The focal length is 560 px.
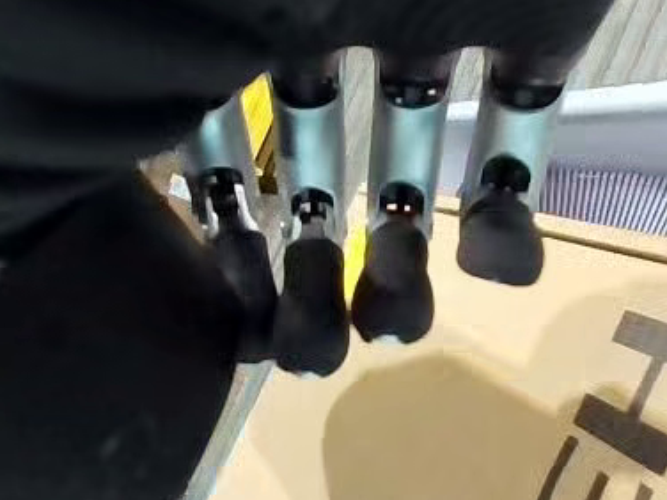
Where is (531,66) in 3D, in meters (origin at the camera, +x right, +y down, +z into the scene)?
(0.031, -0.028, 0.088)

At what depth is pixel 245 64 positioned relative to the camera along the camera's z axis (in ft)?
0.229

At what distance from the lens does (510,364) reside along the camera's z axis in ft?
0.958

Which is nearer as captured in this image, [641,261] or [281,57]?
[281,57]

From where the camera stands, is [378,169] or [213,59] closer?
[213,59]

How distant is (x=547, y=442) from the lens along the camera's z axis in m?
0.260

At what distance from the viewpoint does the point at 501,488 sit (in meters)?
0.270

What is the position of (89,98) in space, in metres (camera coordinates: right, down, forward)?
(-0.027, -0.016, 0.061)

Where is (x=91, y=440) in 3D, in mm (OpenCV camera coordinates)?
(-41, 32, 92)

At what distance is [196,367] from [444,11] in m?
0.072

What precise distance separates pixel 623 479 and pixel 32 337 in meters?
0.231

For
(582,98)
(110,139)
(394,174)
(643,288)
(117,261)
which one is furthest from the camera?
(582,98)

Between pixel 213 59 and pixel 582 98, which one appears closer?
pixel 213 59

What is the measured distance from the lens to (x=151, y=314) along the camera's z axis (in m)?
0.095

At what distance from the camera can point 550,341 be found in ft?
0.907

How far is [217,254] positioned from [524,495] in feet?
0.735

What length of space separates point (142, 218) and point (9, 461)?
4.2 centimetres

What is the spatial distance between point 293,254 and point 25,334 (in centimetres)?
4.9

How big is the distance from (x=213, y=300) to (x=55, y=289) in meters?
0.026

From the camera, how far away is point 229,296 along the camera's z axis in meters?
0.095

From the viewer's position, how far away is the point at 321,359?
0.320 feet

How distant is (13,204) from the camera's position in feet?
0.204

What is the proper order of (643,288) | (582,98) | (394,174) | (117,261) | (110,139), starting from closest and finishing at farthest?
(110,139) → (117,261) → (394,174) → (643,288) → (582,98)
